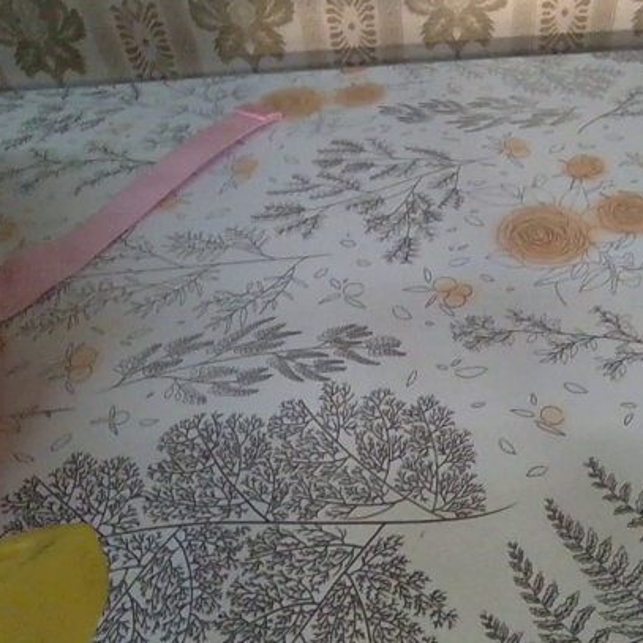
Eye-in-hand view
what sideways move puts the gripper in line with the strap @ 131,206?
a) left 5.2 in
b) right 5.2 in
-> a)
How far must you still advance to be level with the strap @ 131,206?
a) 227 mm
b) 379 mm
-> a)
